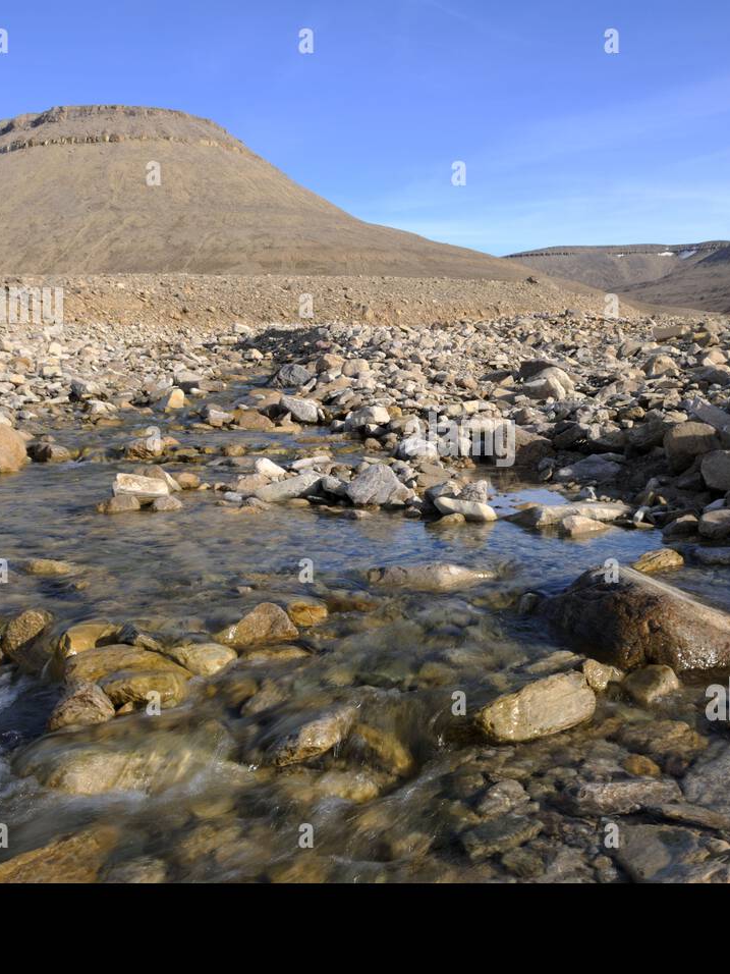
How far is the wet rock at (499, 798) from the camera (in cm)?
373.4
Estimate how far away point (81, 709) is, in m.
4.43
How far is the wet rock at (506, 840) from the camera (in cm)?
346.9
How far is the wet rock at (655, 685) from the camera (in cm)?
483.2
